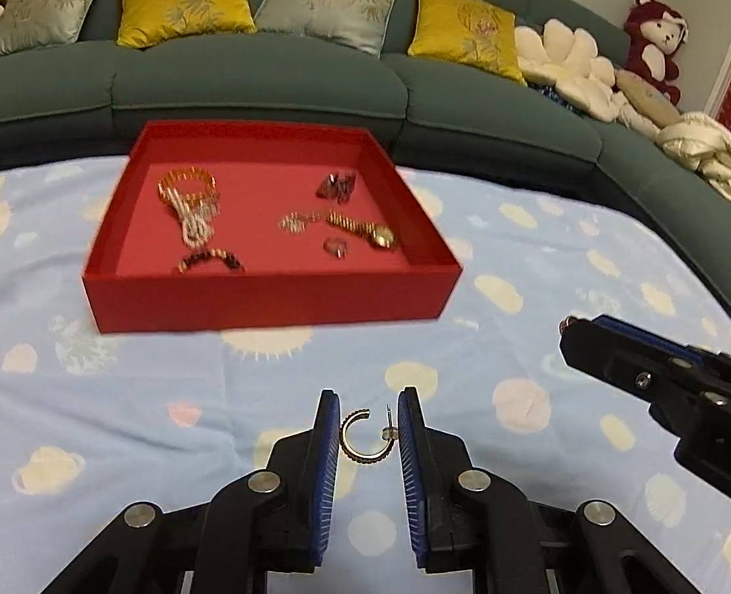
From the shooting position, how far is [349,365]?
25.1cm

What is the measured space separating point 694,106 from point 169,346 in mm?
2458

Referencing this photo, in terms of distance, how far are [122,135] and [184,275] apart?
0.830m

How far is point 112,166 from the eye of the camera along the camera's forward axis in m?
0.358

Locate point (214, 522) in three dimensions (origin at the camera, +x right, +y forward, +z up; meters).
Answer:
(-0.027, 0.062, -0.041)

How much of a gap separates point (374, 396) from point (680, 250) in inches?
40.10

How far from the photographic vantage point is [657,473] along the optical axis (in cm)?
22.7

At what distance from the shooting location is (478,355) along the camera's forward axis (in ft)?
0.920

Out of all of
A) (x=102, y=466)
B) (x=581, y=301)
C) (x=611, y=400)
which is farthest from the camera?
(x=581, y=301)

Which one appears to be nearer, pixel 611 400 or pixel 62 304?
pixel 62 304

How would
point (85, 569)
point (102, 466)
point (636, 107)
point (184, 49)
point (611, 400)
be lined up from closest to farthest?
point (85, 569) < point (102, 466) < point (611, 400) < point (184, 49) < point (636, 107)

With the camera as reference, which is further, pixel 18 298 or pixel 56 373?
pixel 18 298

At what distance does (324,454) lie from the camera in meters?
0.088

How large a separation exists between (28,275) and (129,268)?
8.9 cm

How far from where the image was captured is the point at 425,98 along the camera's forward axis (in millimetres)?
927

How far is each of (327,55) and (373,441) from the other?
101.0 cm

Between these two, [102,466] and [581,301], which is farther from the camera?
[581,301]

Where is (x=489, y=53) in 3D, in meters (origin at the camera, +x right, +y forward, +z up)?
(0.411, 1.154, 0.816)

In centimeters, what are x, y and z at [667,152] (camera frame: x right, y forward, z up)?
(105.9, 108.5, 51.4)

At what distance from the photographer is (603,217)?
1.798 ft

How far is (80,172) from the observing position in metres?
0.339

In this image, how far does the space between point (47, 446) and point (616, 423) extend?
0.374 metres

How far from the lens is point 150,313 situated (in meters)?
0.220
